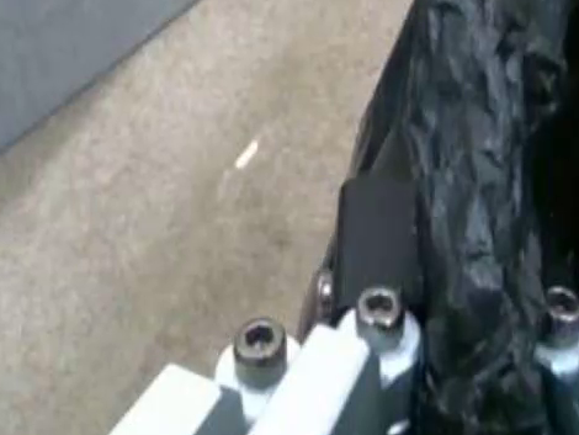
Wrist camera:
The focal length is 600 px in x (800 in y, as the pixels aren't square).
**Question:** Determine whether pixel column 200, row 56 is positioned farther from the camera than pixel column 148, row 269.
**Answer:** yes

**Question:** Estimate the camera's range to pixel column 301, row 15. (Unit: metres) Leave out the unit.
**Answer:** 0.640

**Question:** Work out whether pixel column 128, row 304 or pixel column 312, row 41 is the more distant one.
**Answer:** pixel column 312, row 41

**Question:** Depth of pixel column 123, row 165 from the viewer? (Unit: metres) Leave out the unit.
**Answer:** 0.554

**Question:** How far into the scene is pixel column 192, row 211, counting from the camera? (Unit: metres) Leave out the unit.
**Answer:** 0.533

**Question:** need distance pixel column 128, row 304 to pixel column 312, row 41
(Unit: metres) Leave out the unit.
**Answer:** 0.272

